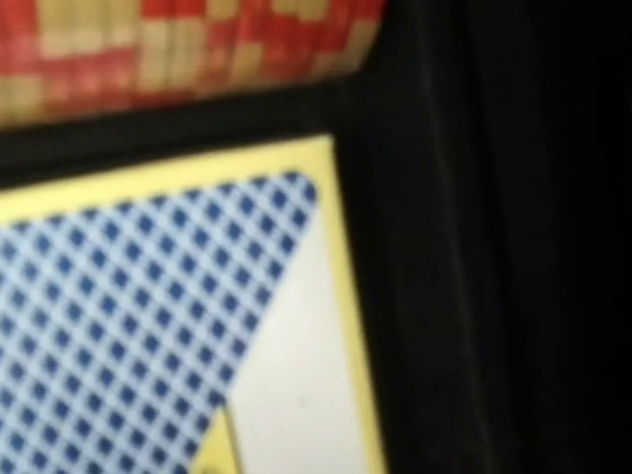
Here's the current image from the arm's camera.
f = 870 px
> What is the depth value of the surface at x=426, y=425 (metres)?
About 0.106 m
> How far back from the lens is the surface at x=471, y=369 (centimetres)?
About 10.2 cm
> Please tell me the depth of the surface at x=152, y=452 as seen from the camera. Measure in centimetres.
About 9.4 cm
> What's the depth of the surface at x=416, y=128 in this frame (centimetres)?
About 9.9 cm
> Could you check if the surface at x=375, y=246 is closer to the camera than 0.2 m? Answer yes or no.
Yes
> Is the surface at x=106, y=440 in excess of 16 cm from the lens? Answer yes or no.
No
